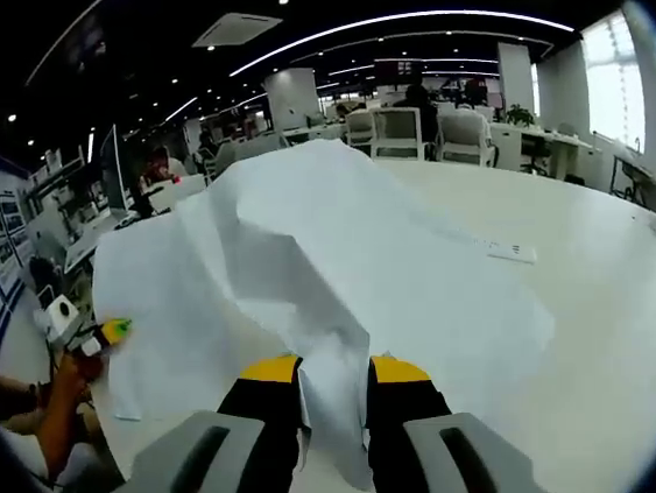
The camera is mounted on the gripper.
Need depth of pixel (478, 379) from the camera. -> 7.5 inches
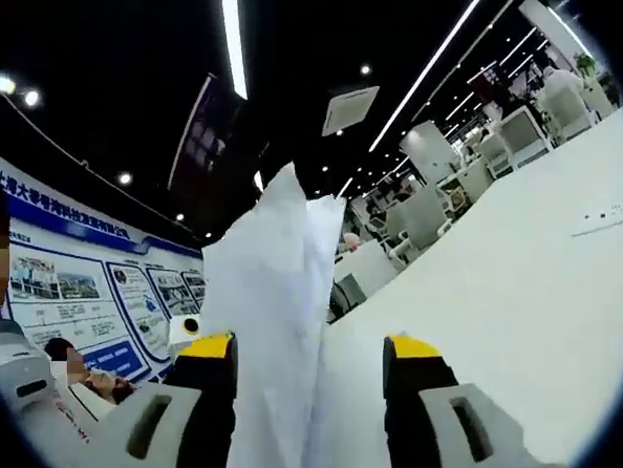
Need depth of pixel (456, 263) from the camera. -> 13.9 inches
